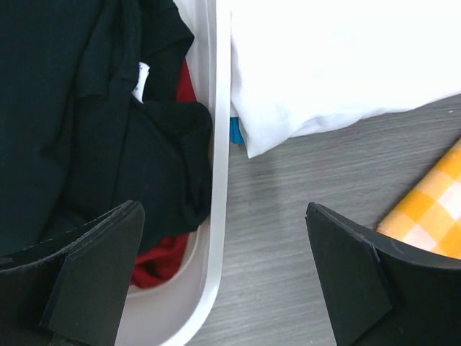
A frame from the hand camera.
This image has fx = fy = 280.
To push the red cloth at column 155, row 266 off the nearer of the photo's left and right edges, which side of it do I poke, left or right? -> right
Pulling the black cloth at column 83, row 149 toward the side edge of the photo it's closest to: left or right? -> left
